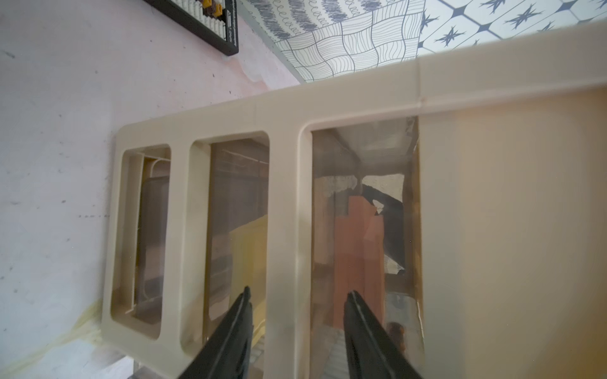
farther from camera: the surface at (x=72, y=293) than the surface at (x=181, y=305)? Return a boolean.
True
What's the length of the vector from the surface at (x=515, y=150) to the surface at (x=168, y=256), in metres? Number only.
0.176
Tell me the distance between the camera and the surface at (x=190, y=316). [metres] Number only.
0.130
